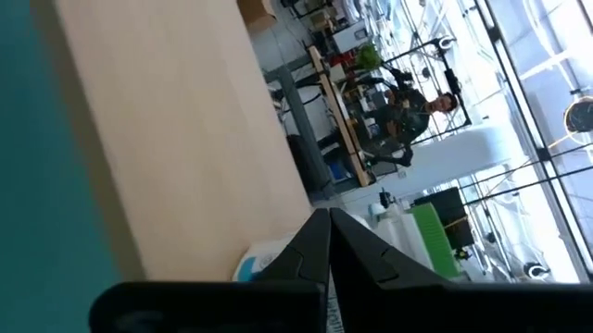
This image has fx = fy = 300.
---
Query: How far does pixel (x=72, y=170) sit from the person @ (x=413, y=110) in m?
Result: The distance from the person @ (x=413, y=110) to pixel (x=72, y=170) is 2.93 m.
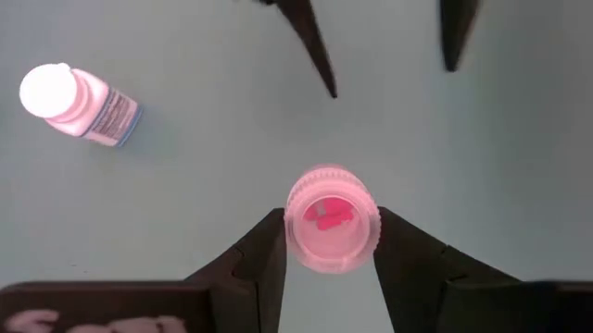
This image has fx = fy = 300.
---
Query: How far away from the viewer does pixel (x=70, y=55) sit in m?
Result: Pixel (x=70, y=55) lies at roughly 0.30 m from the camera.
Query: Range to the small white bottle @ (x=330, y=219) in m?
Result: Relative to the camera, the small white bottle @ (x=330, y=219) sits at a depth of 0.10 m.
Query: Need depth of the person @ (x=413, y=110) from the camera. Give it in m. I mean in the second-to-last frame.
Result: The range from the camera to the person @ (x=413, y=110) is 2.74 m.
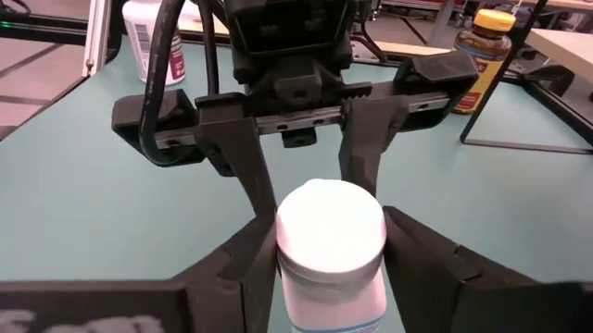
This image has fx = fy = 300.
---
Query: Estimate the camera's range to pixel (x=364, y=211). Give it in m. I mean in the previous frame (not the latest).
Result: The z-distance from the camera to pixel (x=364, y=211) is 0.10 m.
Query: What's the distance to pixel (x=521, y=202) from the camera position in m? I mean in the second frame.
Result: Measured from the camera, pixel (x=521, y=202) is 0.29 m away.
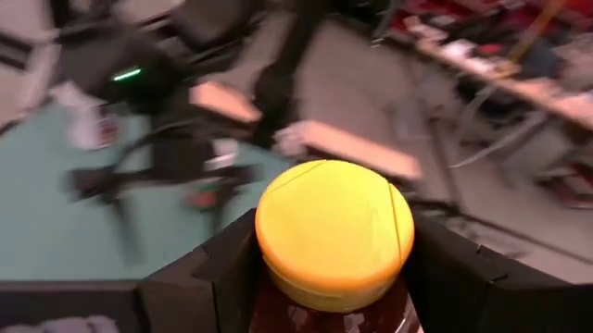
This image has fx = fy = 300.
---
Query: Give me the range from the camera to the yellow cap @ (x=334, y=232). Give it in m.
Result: Seen from the camera, the yellow cap @ (x=334, y=232) lies at a depth of 0.08 m.
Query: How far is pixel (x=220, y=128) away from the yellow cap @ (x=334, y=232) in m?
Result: The vector from pixel (x=220, y=128) to the yellow cap @ (x=334, y=232) has a length of 0.53 m.
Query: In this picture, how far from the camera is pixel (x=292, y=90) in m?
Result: The estimated depth of pixel (x=292, y=90) from the camera is 0.50 m.
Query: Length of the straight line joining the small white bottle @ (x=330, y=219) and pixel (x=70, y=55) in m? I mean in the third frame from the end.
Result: Pixel (x=70, y=55) lies at a distance from the small white bottle @ (x=330, y=219) of about 0.33 m.
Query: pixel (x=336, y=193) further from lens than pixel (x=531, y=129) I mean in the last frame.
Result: Nope
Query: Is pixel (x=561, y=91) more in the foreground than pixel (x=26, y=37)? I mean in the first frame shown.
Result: Nope
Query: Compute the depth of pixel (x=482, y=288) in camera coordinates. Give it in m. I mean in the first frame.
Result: Pixel (x=482, y=288) has a depth from the camera of 0.03 m.
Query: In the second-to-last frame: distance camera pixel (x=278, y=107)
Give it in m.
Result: The camera sees pixel (x=278, y=107) at a depth of 0.16 m.
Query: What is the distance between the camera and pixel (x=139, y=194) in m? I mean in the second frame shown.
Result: The image puts pixel (x=139, y=194) at a depth of 0.29 m.
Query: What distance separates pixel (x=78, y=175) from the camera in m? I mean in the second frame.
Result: Pixel (x=78, y=175) sits 0.29 m from the camera.
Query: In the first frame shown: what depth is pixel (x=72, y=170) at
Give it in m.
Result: The range from the camera to pixel (x=72, y=170) is 0.10 m.
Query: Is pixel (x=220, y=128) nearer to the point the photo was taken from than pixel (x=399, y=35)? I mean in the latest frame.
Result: Yep
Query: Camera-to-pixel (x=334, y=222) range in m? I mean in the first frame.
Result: Seen from the camera, pixel (x=334, y=222) lies at a depth of 0.09 m.
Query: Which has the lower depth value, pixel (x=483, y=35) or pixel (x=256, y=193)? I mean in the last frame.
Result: In the comparison between pixel (x=483, y=35) and pixel (x=256, y=193), the closer to the camera is pixel (x=256, y=193).
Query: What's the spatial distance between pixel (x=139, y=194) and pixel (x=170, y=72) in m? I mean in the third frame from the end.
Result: Measured point to point, pixel (x=139, y=194) and pixel (x=170, y=72) are 0.12 m apart.
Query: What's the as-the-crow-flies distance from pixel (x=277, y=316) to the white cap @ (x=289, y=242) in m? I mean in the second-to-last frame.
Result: The distance of pixel (x=277, y=316) from the white cap @ (x=289, y=242) is about 0.14 m.
